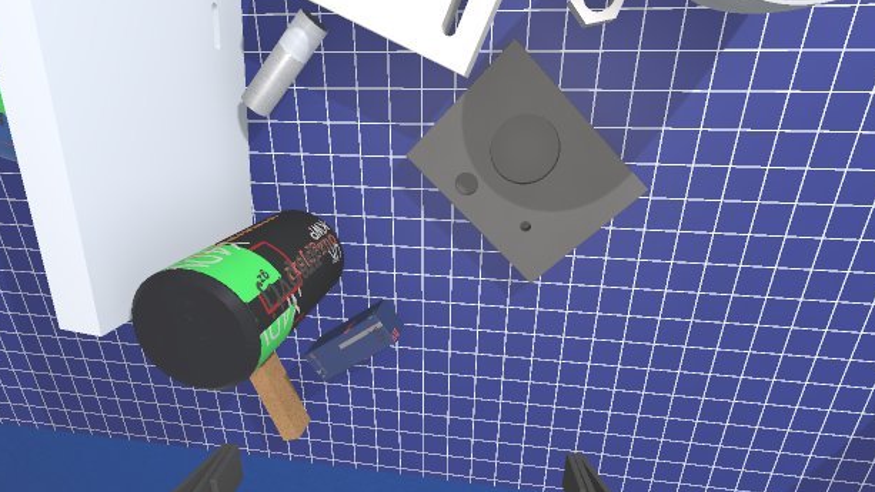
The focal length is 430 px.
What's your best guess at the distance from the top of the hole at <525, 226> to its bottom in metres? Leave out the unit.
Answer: 0.008
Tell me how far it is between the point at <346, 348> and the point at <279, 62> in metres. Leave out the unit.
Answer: 0.188
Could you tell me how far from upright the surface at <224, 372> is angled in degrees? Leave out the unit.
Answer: 90
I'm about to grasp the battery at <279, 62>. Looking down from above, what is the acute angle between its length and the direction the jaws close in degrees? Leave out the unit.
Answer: 48
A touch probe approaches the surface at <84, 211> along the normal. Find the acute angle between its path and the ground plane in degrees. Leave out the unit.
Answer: 0
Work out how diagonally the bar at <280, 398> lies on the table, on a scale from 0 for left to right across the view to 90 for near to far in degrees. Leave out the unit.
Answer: 71
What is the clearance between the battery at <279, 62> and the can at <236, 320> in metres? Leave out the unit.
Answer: 0.062
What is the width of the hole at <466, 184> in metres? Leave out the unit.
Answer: 0.015
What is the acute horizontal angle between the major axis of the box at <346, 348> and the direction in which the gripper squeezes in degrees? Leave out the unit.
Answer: 36
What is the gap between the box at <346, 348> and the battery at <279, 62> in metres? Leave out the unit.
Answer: 0.144
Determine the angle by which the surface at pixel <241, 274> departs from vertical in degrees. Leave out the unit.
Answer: 0
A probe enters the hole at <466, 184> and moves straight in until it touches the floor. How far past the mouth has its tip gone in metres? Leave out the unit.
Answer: 0.006
